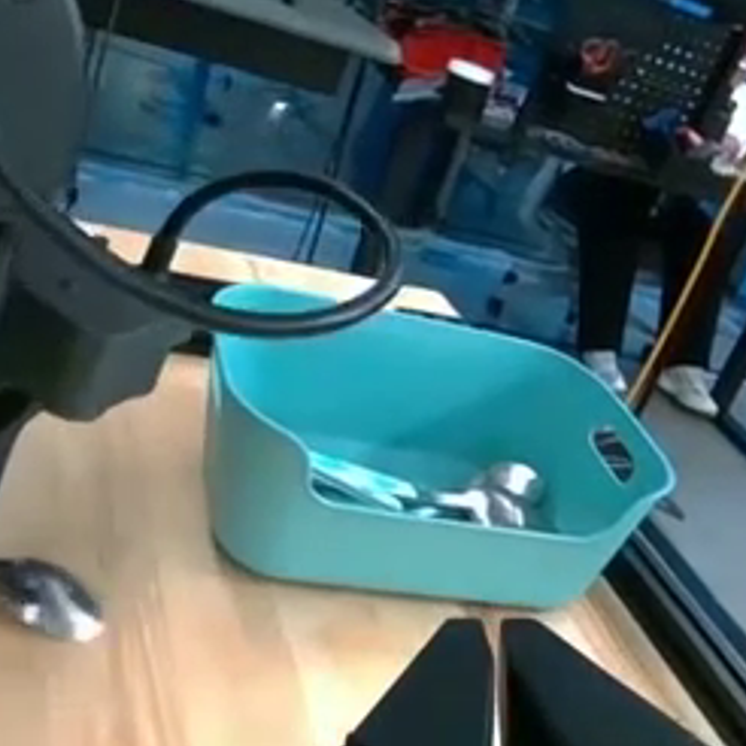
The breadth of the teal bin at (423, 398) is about 20.7cm.
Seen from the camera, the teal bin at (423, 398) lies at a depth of 53.0cm.
